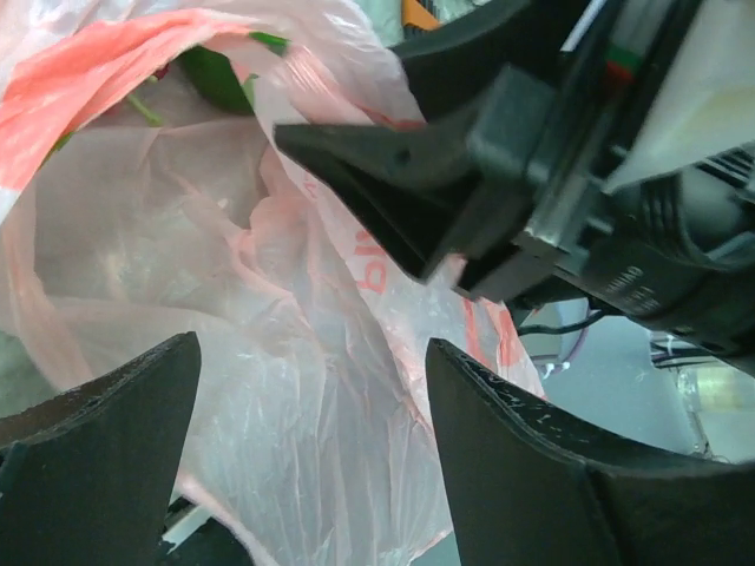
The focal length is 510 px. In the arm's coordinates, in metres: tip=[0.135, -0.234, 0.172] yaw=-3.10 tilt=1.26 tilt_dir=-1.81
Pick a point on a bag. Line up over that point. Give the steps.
Bag: at (169, 235)
Where the gripper would land: (124, 379)
Gap right in the picture ≈ 0.011 m
Gap up in the picture ≈ 0.082 m
Picture right, in the arm's axes = (cos(yaw), sin(yaw)) = (cos(-3.10), sin(-3.10)) = (-0.999, -0.042)
Picture up, in the arm's axes = (-sin(yaw), cos(yaw)) = (0.042, -0.999)
Move = gap right × picture right + gap up × picture up = 0.011 × (-0.999, -0.042) + 0.082 × (0.042, -0.999) = (-0.008, -0.082) m
New position = tip + move = (0.135, -0.234) + (-0.008, -0.082) = (0.127, -0.316) m
Length of the move = √((-0.008)² + (-0.082)²) = 0.082 m
Lined up already (within 0.02 m)? 0.082 ≥ 0.02, so no
